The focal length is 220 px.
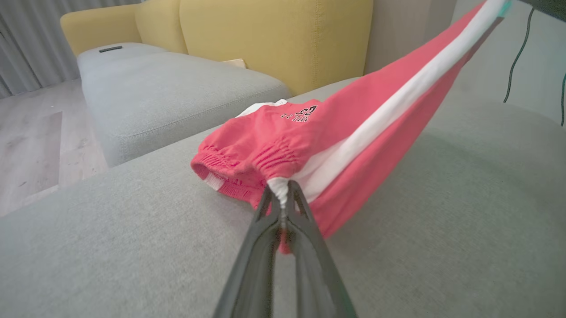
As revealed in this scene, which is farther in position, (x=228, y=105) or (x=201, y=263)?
(x=228, y=105)

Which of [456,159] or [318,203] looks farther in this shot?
[456,159]

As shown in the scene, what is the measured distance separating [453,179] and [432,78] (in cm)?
17.9

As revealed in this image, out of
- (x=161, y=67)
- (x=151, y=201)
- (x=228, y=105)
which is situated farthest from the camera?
(x=161, y=67)

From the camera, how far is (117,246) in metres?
0.19

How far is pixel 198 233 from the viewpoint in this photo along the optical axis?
0.651 ft

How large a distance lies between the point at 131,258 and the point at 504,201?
379 millimetres

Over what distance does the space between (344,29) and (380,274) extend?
0.74m

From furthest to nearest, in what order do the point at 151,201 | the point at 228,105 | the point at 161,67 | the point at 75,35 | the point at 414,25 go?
the point at 75,35
the point at 161,67
the point at 414,25
the point at 228,105
the point at 151,201

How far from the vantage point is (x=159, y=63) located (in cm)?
97.3

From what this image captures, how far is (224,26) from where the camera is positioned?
1.00 metres

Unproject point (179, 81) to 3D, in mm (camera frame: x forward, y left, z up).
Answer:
(698, 331, 247)

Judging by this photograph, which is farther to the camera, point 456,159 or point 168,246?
point 456,159

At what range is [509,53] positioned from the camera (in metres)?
0.71

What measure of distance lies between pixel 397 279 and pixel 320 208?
0.11m

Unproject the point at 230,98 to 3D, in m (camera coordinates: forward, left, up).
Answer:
(0.631, 0.149, 0.174)

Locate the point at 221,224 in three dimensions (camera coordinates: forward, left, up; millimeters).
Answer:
(205, 59, -62)

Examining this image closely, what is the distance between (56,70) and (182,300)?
12.482 ft

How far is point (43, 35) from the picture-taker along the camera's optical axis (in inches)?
92.92

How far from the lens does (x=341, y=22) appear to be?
0.68 metres

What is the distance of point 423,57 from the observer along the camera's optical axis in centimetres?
14.5

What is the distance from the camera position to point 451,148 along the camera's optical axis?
29.9 centimetres

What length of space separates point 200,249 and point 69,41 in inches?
114.01
